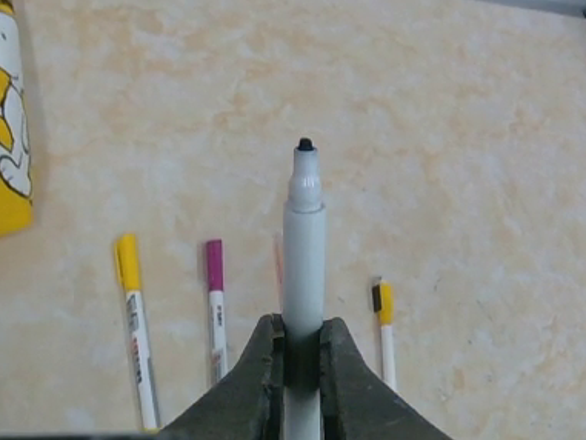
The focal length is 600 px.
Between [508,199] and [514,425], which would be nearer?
[514,425]

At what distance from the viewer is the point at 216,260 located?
1.449 feet

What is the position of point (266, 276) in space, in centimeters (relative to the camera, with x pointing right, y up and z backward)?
(-2.0, -4.4, -46.7)

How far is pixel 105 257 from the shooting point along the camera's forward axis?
41.8cm

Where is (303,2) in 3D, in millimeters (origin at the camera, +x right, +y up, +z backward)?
(11, 214, -606)

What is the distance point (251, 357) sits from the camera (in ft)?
0.37

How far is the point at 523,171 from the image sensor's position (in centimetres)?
65.4

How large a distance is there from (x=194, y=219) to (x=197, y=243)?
0.02m

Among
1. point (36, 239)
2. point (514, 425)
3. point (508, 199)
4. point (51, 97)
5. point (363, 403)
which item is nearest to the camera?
point (363, 403)

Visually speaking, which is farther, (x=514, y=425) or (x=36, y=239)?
(x=514, y=425)

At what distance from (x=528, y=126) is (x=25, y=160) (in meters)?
0.54

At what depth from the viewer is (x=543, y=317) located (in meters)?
0.58

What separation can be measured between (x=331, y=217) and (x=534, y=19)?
0.46 m

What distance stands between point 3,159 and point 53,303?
9.9 centimetres

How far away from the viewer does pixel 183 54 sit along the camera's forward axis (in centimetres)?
51.6

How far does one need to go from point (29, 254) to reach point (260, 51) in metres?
0.28

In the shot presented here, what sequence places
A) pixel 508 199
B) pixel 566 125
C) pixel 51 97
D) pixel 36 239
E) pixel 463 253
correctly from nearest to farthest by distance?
pixel 36 239 < pixel 51 97 < pixel 463 253 < pixel 508 199 < pixel 566 125

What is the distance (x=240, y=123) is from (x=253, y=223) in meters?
0.09

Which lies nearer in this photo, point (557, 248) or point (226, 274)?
point (226, 274)

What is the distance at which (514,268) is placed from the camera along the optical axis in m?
0.59

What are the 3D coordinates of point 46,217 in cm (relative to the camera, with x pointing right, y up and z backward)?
(-16.8, 0.1, -41.2)

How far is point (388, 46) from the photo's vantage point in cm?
63.5

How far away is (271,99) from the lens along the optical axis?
53.9 centimetres
